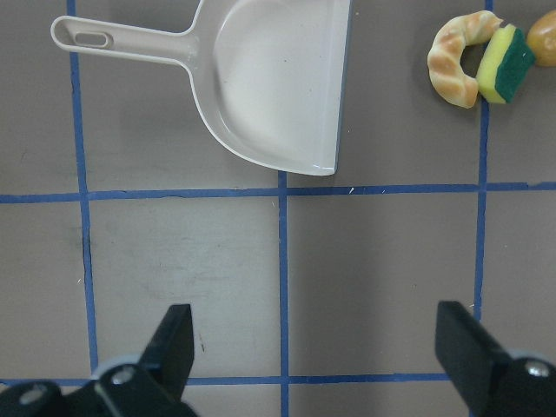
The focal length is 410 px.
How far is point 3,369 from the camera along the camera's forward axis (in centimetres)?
50.4

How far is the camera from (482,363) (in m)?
0.11

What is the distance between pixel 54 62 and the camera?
46.6cm

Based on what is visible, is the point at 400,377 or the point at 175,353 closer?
the point at 175,353

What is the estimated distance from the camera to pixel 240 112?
0.47m

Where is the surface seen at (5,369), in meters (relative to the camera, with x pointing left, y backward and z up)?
(0.349, -0.504, -0.202)

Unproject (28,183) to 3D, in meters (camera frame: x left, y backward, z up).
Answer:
(0.304, -0.480, 0.029)

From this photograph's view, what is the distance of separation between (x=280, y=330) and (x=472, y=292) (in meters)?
0.24

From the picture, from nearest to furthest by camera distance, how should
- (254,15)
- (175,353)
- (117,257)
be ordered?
(175,353), (254,15), (117,257)

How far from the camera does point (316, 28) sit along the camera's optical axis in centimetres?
45.9

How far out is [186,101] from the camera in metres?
0.47

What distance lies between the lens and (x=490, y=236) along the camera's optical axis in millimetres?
486

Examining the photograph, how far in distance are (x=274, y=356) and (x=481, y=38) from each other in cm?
44.1

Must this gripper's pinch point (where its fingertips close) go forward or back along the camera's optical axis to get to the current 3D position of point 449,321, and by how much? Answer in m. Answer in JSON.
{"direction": "back", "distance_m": 0.028}

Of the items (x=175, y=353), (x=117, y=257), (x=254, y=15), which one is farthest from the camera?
(x=117, y=257)

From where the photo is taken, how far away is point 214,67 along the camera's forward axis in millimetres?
461

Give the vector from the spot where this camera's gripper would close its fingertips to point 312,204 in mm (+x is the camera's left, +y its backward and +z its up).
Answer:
(-21, -324, 43)

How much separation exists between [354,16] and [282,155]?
7.00 inches

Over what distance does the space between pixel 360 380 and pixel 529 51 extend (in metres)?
0.42

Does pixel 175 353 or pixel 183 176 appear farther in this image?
pixel 183 176

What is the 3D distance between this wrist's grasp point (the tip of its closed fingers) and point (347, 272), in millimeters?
340

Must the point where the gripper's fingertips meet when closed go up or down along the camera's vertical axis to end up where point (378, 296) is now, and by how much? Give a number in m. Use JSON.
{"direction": "down", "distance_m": 0.069}

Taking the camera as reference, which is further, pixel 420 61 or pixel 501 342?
pixel 501 342

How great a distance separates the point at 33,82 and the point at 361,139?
387 millimetres

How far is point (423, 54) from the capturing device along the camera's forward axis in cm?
46.7

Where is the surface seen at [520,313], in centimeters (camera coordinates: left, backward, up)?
(-28.8, -49.6, -12.9)

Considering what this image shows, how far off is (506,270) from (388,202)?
0.544ft
